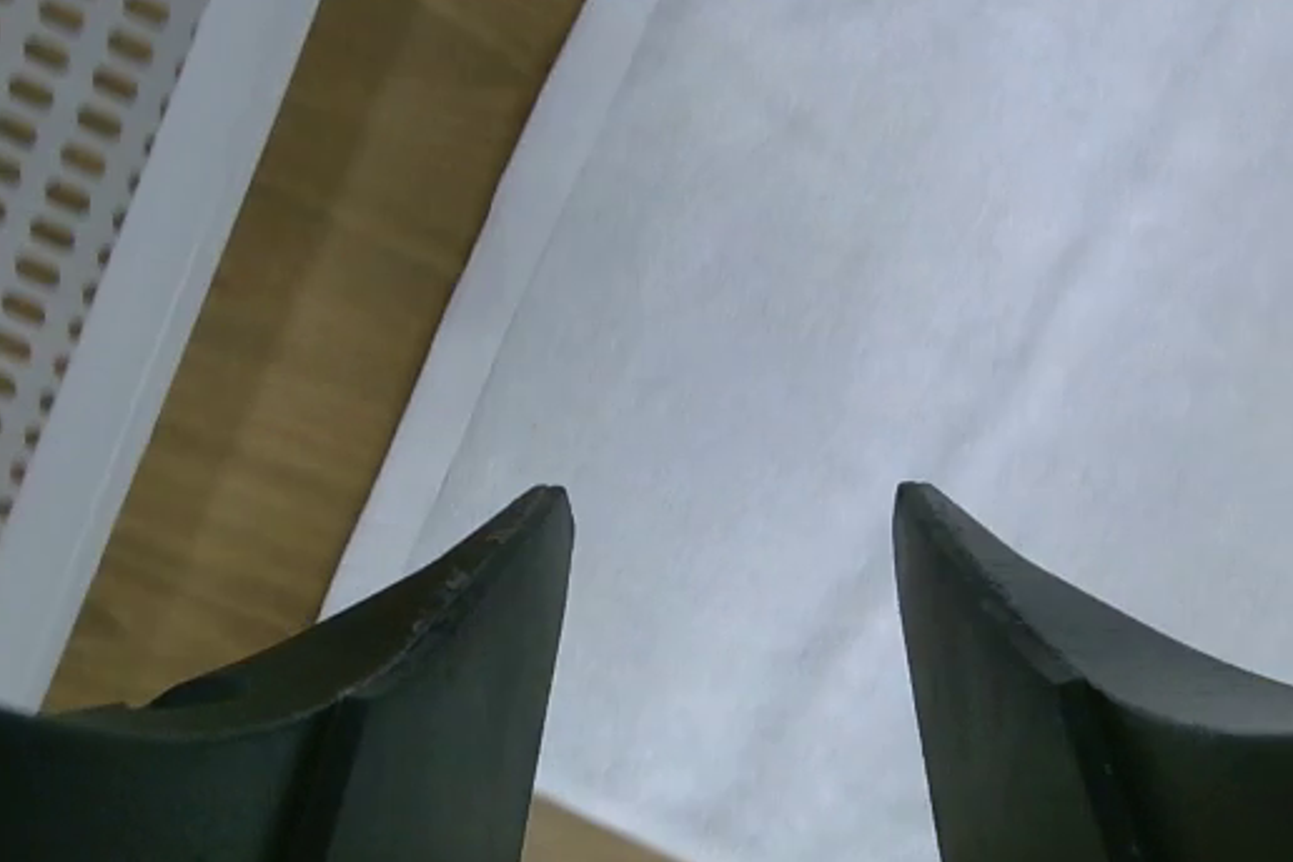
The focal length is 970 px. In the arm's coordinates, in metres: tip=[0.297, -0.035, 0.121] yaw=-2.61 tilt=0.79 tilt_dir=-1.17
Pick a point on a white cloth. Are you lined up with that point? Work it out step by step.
White cloth: at (1051, 156)
Going straight down, the gripper lands at: (687, 411)
Error right in the picture: about 0.100 m
Error up in the picture: about 0.067 m
Picture right, in the arm's axes = (cos(yaw), sin(yaw)) = (cos(-2.61), sin(-2.61)) = (-0.862, -0.507)
Picture up, in the arm's axes = (-sin(yaw), cos(yaw)) = (0.507, -0.862)
Move = error right * picture right + error up * picture up = 0.100 * (-0.862, -0.507) + 0.067 * (0.507, -0.862) = (-0.052, -0.108) m
Target = tip + move = (0.297, -0.035) + (-0.052, -0.108) = (0.245, -0.143) m
Length of the move = sqrt((-0.052)^2 + (-0.108)^2) = 0.120 m
Lined up (within 0.02 m)? 0.120 >= 0.02, so no
